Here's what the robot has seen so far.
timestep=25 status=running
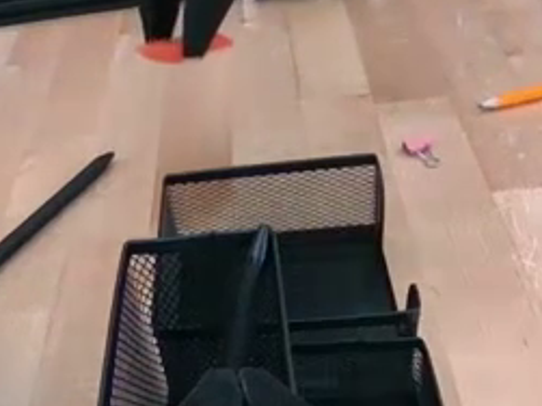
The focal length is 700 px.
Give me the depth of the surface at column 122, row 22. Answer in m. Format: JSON {"answer_m": 0.631}
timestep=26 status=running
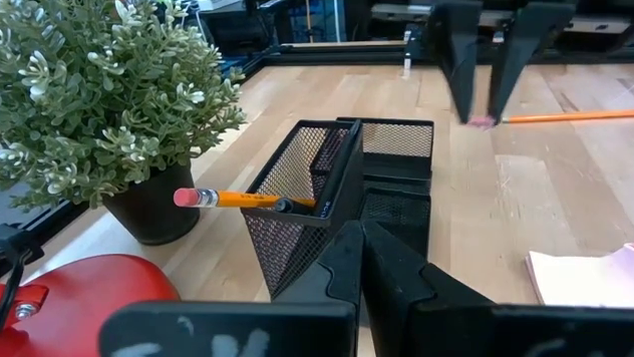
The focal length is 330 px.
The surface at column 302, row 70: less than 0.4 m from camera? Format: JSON {"answer": false}
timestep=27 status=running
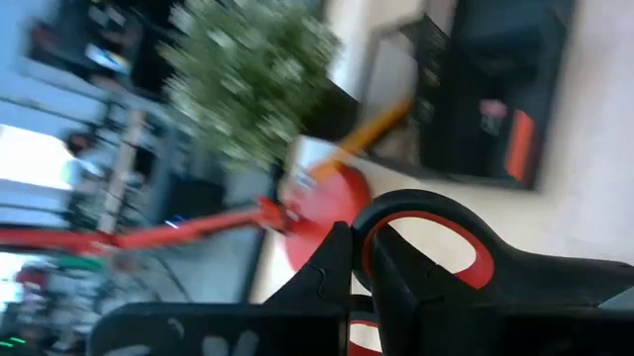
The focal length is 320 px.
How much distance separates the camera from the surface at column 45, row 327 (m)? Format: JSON {"answer_m": 2.852}
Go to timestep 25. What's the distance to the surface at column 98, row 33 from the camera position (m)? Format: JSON {"answer_m": 0.619}
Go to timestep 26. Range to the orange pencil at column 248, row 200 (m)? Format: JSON {"answer_m": 0.166}
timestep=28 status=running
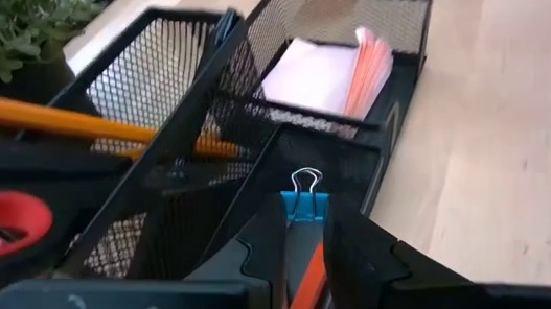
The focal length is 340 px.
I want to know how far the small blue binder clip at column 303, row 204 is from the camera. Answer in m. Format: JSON {"answer_m": 0.108}
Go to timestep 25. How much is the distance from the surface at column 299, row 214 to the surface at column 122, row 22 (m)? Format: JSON {"answer_m": 0.346}
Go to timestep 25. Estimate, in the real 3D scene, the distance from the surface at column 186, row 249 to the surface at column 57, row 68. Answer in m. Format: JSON {"answer_m": 0.395}
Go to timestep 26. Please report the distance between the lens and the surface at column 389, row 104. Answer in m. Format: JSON {"answer_m": 0.502}
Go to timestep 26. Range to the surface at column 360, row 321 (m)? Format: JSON {"answer_m": 0.214}
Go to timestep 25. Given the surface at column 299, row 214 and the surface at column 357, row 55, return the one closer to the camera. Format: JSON {"answer": "surface at column 299, row 214"}
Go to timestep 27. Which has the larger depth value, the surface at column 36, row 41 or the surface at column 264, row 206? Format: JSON {"answer": "surface at column 36, row 41"}
